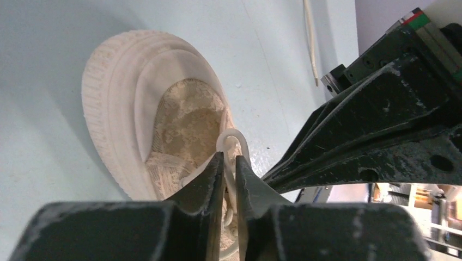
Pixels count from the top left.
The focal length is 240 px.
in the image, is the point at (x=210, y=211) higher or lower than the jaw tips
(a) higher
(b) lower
(b)
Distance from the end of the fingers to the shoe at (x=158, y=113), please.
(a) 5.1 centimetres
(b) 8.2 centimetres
(a)
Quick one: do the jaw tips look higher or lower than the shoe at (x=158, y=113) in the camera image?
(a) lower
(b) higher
(a)
